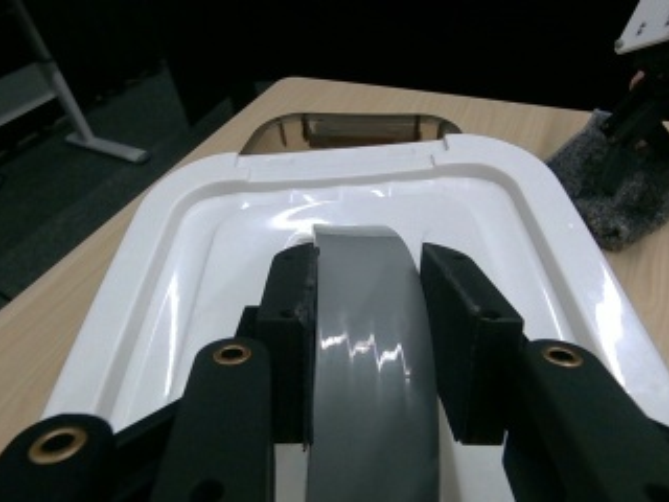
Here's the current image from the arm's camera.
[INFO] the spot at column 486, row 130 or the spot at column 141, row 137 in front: spot at column 486, row 130
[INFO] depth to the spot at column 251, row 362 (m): 0.07
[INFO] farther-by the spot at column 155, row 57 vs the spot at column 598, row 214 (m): 2.22
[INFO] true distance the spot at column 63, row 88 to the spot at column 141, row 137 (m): 0.35
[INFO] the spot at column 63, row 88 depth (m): 1.88
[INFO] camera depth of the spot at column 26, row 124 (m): 2.14
